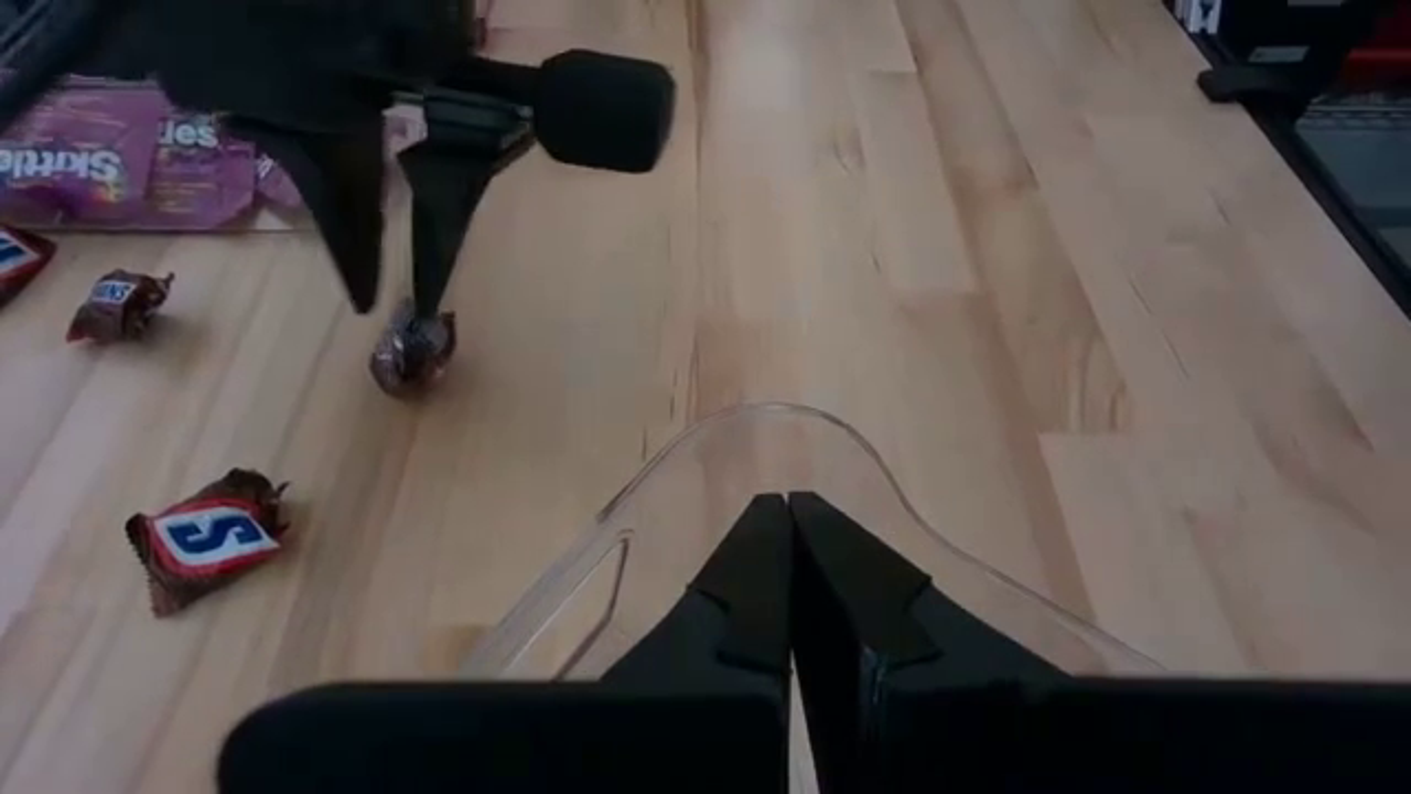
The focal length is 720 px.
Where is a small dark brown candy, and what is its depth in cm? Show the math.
Position in the image: (413, 351)
Edges: (384, 335), (447, 367)
Size in the image = √((447 - 384)² + (367 - 335)²) = 71 px
Actual size ≈ 2.7 cm
Distance from the camera = focal length · actual size / size in the image = 720 · 2.7 / 71 = 27.4 cm
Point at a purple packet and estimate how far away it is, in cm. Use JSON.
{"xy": [80, 144], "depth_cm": 33.1}
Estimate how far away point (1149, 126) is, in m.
0.42
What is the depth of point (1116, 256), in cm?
35.2
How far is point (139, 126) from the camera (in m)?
0.34
